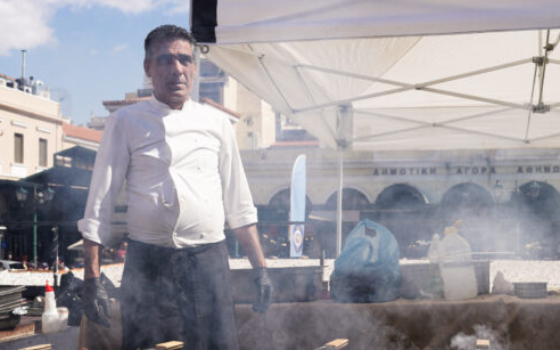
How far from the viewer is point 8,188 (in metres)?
28.9

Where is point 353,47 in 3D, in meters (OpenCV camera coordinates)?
(0.51, -0.89, 4.41)

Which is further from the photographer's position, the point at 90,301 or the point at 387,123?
the point at 387,123

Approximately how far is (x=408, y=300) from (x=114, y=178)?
210 centimetres

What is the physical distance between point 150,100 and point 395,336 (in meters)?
2.09

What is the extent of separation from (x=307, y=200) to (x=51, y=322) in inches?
1068

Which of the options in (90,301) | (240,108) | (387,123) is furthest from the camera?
(240,108)

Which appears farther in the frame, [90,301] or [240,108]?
[240,108]

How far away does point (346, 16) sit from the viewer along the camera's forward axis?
111 inches

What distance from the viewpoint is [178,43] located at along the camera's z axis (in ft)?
9.32

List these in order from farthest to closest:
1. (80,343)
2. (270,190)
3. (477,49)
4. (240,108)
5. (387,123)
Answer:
(240,108)
(270,190)
(387,123)
(477,49)
(80,343)

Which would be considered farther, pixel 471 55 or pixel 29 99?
pixel 29 99

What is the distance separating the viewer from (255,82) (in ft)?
13.8

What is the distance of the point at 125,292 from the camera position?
281 centimetres

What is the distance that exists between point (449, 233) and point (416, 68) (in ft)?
4.98

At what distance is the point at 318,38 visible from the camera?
287 cm

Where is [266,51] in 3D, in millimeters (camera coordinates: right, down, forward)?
(-82, -775, 3999)

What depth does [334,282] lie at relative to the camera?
4036 millimetres

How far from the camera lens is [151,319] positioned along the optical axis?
9.24 ft

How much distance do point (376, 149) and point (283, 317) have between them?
11.1 ft

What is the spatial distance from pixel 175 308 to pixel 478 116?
13.9 feet

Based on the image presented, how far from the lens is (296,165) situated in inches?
534

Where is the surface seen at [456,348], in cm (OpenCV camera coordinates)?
(101, 99, 372)
